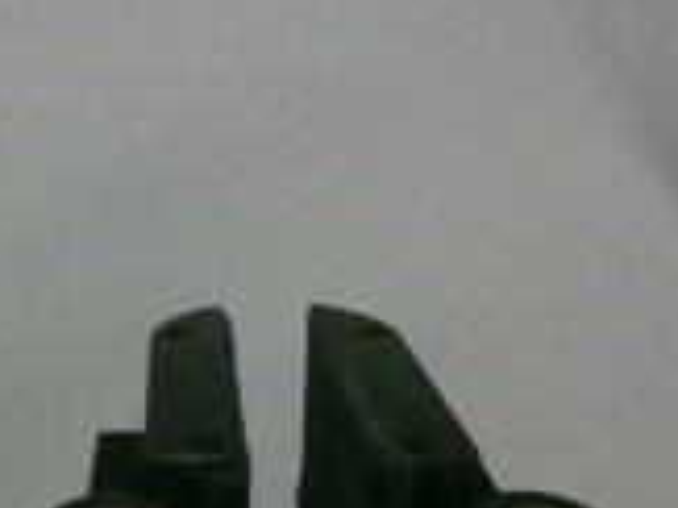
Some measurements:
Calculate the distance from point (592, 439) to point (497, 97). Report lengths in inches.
Around 4.1 inches, point to point.

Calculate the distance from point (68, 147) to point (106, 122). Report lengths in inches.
Around 0.5 inches, point to point.

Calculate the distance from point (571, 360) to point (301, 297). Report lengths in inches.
Around 2.7 inches, point to point.

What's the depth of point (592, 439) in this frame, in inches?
Depth: 8.7 inches.

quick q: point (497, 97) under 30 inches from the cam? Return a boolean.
true

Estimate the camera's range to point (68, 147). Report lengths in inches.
10.0 inches from the camera.

